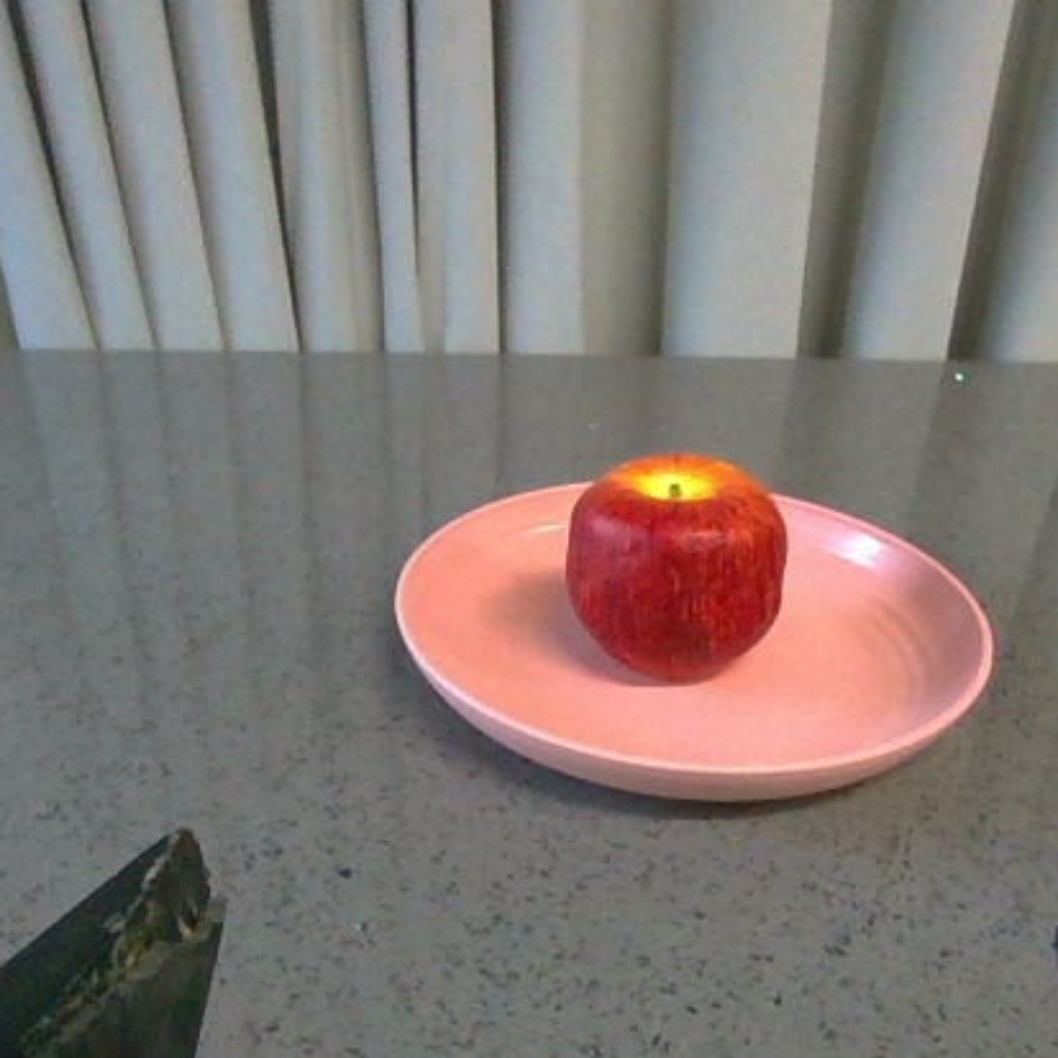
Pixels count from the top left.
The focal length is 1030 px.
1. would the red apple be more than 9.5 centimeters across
no
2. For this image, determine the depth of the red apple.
30.3 centimeters
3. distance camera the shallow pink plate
34.5 centimeters
